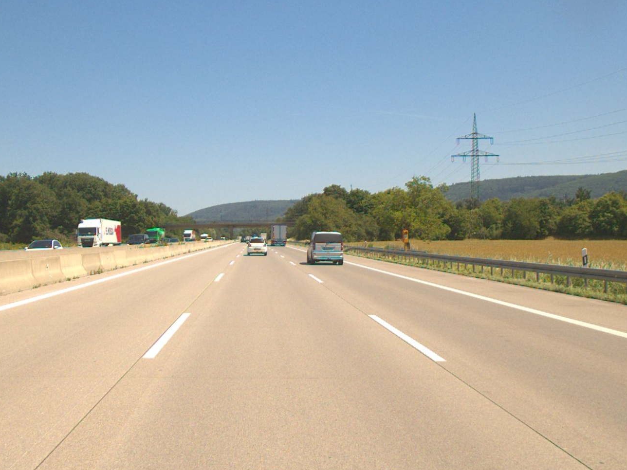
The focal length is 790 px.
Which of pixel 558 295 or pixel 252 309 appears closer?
pixel 252 309

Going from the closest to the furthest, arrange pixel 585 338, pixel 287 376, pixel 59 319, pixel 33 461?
pixel 33 461 < pixel 287 376 < pixel 585 338 < pixel 59 319

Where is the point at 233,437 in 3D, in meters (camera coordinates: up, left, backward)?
(-1.49, 0.62, -6.08)

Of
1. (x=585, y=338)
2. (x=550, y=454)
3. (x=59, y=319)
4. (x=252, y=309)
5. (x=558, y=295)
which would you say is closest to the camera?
(x=550, y=454)

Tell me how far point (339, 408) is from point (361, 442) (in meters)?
1.21

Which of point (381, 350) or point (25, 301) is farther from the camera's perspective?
point (25, 301)

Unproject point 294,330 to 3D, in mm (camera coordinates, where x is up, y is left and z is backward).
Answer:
(-1502, 314, -12987)

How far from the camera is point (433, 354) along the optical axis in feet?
34.2

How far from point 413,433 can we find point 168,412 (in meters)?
2.13

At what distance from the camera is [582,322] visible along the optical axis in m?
14.9

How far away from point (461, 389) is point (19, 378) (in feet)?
15.3

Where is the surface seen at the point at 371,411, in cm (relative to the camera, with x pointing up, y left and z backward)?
(-150, -51, -707)

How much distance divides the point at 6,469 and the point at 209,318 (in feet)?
31.4

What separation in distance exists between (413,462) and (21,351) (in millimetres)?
6604

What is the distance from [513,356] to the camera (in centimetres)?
1047

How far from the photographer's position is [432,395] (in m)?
7.71

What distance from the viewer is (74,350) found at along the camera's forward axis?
10.5 m

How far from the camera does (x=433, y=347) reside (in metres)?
11.2

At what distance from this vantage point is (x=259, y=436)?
609cm

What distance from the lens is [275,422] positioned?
6.49 m

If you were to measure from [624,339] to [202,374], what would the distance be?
7.10 m

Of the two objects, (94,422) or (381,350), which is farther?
(381,350)

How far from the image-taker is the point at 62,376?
332 inches
